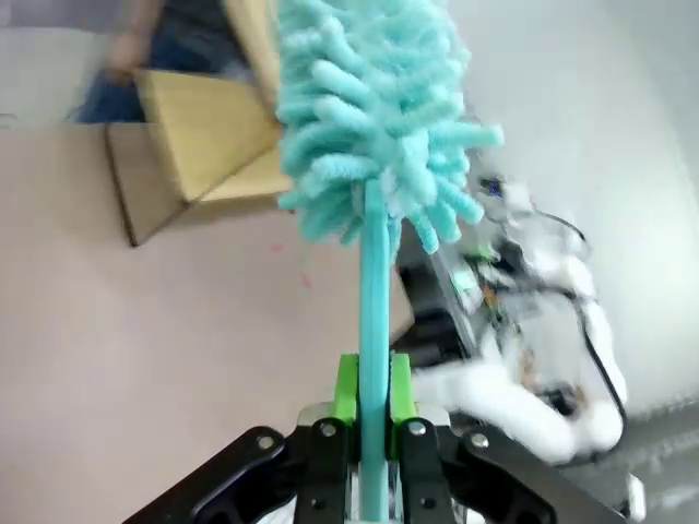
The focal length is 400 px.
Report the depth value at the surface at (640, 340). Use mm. 2980
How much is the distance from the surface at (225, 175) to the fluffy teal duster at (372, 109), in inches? 16.7
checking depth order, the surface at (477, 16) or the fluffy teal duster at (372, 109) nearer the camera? fluffy teal duster at (372, 109)
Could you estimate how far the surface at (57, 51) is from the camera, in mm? 1175
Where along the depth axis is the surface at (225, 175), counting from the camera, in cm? 50.6
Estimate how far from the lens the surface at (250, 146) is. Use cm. 56.6
